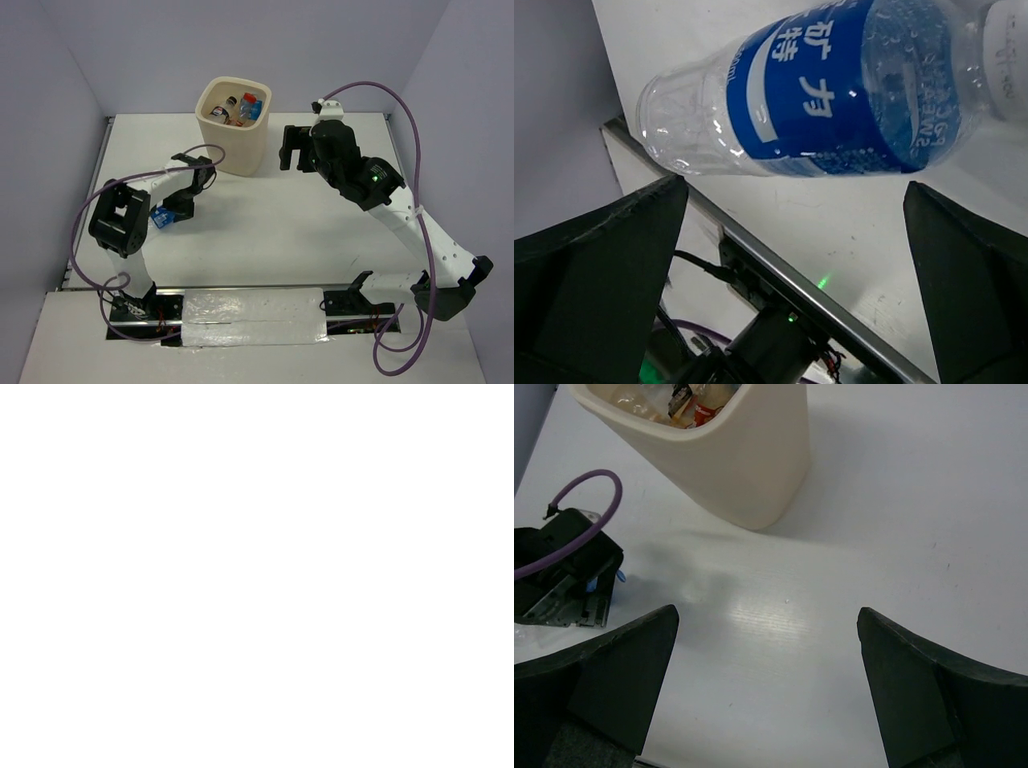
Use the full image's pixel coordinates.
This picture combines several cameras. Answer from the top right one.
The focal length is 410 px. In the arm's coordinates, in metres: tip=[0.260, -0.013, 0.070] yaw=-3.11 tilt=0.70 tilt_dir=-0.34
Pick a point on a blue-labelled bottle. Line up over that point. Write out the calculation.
Blue-labelled bottle: at (820, 85)
Where the gripper would land: (800, 179)
Offset right in the image ≈ 0.010 m
Offset up in the image ≈ 0.046 m
Image right, in the arm's axes = (cos(yaw), sin(yaw)) = (cos(-3.11), sin(-3.11)) = (-1.000, -0.032)
Image up, in the arm's axes = (-sin(yaw), cos(yaw)) = (0.032, -1.000)
Move = offset right × image right + offset up × image up = 0.010 × (-1.000, -0.032) + 0.046 × (0.032, -1.000) = (-0.009, -0.046) m
New position = tip + move = (0.260, -0.013) + (-0.009, -0.046) = (0.251, -0.059) m
Length of the move = √((-0.009)² + (-0.046)²) = 0.047 m
Lined up already (within 0.02 m)? 0.047 ≥ 0.02, so no
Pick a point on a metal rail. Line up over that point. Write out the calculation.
Metal rail: at (762, 258)
Where the gripper would land: (800, 179)
Offset right in the image ≈ -0.097 m
Offset up in the image ≈ -0.192 m
Image right, in the arm's axes = (cos(yaw), sin(yaw)) = (cos(-3.11), sin(-3.11)) = (-1.000, -0.032)
Image up, in the arm's axes = (-sin(yaw), cos(yaw)) = (0.032, -1.000)
Move = offset right × image right + offset up × image up = -0.097 × (-1.000, -0.032) + (-0.192) × (0.032, -1.000) = (0.091, 0.195) m
New position = tip + move = (0.260, -0.013) + (0.091, 0.195) = (0.351, 0.182) m
Length of the move = √(0.091² + 0.195²) = 0.215 m
Lined up already (within 0.02 m)? 0.215 ≥ 0.02, so no
